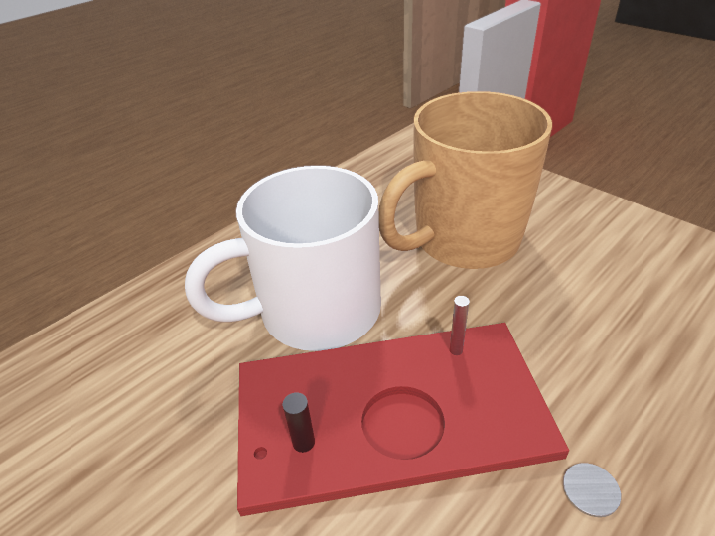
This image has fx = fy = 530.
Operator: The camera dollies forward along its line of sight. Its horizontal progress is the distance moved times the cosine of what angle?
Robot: 42 deg.
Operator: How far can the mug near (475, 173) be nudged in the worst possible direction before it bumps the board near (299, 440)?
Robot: 2.1 inches.
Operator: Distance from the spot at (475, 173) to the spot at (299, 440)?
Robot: 6.8 inches.
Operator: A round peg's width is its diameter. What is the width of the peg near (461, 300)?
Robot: 0.3 inches.
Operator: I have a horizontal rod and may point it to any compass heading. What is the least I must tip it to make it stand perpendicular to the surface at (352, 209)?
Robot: 0 deg.
